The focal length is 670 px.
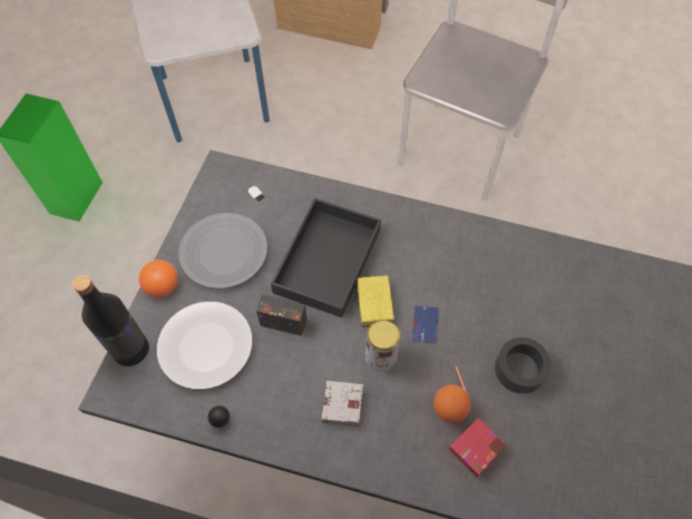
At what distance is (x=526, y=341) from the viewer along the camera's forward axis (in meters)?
1.376

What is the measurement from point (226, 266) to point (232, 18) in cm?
142.6

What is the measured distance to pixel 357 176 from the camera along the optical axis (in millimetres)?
2770

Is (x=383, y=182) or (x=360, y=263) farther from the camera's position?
(x=383, y=182)

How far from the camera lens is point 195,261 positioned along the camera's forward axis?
1519mm

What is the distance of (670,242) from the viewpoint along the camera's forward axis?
102.65 inches

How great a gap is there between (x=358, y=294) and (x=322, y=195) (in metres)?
0.284

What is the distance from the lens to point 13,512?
2.129 meters

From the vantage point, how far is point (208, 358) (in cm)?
140.9

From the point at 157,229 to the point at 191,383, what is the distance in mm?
1392

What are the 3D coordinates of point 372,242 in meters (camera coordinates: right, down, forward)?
(0.061, -0.039, 1.518)

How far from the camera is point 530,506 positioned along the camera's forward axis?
1260mm

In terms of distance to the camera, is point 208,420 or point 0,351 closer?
point 208,420

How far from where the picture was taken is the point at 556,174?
2.775 metres

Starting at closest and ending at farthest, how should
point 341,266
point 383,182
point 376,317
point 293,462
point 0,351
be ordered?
point 293,462 → point 376,317 → point 341,266 → point 0,351 → point 383,182

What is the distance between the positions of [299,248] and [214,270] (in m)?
0.195

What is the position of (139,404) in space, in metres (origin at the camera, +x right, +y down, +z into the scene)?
(-0.413, 0.292, 1.365)
